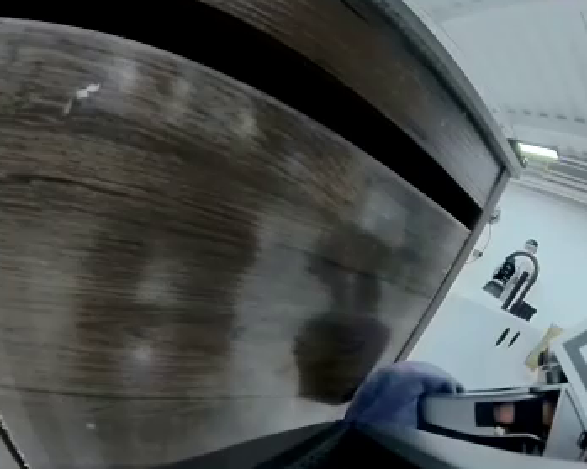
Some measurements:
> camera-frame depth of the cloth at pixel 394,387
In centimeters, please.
around 17.5 cm
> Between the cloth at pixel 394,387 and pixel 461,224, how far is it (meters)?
around 0.165 m
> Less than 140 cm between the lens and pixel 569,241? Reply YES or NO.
NO
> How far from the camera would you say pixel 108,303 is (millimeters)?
around 125 mm
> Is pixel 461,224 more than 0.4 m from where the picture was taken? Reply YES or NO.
NO
